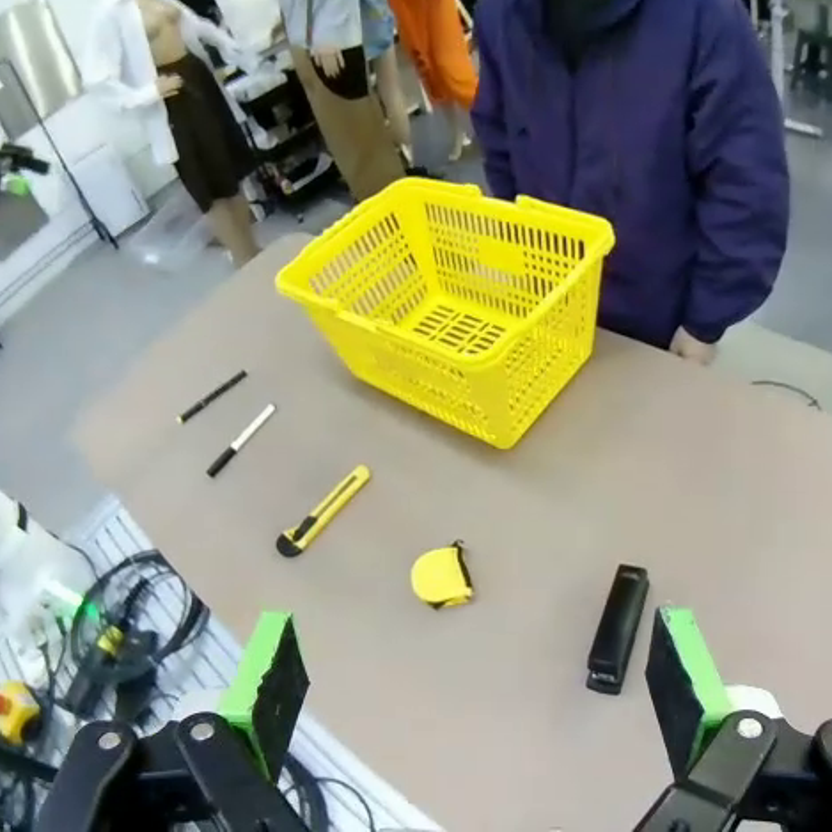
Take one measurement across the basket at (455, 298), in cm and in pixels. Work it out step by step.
Actual size ≈ 37.3 cm
Edge pixels: (333, 225), (590, 353)
Size in the image = √((590 − 333)² + (353 − 225)²) = 287 px
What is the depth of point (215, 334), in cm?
106.5
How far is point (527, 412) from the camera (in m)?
0.724
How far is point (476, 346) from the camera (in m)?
0.873
